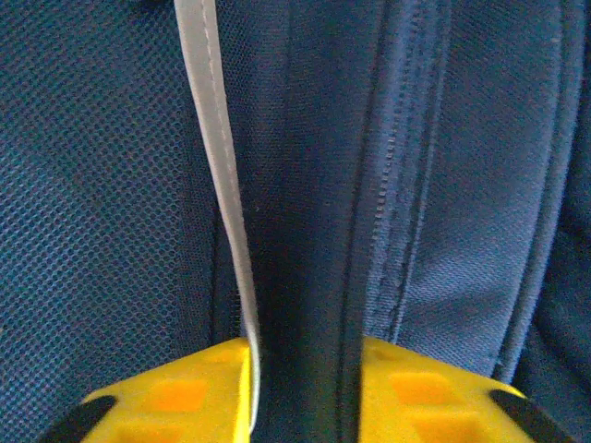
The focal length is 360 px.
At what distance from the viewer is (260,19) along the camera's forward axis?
0.093m

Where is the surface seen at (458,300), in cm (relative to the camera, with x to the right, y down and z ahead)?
(4.8, 2.4, 10.8)

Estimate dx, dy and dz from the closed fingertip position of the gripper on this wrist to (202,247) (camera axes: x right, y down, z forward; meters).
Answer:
(-0.026, -0.028, 0.001)

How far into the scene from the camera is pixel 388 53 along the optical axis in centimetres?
7.3

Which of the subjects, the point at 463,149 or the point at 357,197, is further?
the point at 463,149

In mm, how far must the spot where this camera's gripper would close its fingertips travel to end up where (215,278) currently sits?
30

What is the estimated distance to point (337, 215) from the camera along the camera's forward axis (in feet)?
0.252

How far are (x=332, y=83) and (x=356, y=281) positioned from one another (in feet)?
0.141

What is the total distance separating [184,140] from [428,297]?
79 mm

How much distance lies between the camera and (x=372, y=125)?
2.89 inches

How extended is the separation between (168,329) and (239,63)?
7.3 cm

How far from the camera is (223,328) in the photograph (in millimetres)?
98

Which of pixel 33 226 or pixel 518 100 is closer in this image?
pixel 33 226

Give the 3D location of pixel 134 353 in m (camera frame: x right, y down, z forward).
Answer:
(-0.043, 0.035, 0.095)

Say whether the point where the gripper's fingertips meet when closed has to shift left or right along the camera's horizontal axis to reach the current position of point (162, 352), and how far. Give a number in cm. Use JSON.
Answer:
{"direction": "left", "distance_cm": 3.7}

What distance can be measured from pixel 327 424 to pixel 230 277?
0.138 feet

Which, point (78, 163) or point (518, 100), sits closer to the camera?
point (78, 163)

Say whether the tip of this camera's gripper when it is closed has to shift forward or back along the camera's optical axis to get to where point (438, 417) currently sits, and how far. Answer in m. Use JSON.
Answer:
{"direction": "back", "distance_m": 0.035}

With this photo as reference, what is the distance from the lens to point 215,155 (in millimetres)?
82

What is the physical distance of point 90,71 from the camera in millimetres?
87

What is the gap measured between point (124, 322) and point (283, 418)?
0.048 meters

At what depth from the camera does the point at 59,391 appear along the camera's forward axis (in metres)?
0.090

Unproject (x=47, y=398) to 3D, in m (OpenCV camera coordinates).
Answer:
(-0.062, 0.044, 0.090)

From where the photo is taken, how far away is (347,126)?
7.6 cm

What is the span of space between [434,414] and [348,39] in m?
0.073
